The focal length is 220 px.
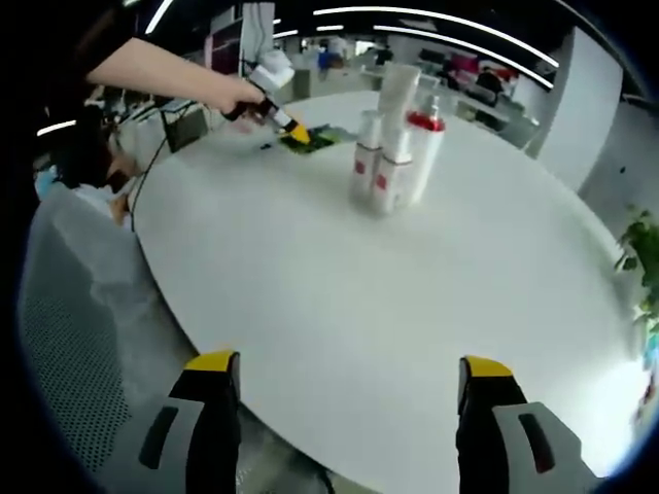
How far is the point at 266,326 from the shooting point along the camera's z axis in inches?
6.97

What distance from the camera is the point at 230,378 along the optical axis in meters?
0.073

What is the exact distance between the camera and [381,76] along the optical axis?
1.885 metres

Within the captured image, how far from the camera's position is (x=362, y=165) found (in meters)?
0.240

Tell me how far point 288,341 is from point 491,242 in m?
0.289

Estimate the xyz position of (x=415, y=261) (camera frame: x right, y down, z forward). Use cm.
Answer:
(8.0, 0.6, 23.0)

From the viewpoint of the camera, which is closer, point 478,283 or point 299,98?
point 478,283

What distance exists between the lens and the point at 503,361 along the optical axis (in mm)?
160

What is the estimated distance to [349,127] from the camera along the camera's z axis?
1.552 feet

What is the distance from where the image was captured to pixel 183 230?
0.790 ft

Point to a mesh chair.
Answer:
(72, 309)

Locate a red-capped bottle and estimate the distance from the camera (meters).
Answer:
(393, 149), 0.199 meters

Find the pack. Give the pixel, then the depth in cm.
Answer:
(314, 140), 40.4 cm

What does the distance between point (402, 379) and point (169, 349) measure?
23.3cm

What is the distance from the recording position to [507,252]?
250 mm

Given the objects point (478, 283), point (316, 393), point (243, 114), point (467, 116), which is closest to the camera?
point (316, 393)

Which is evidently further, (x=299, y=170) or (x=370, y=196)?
(x=299, y=170)

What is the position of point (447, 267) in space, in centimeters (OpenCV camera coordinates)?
(11.9, 1.2, 22.9)

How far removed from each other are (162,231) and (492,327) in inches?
17.50

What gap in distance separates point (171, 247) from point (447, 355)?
341mm
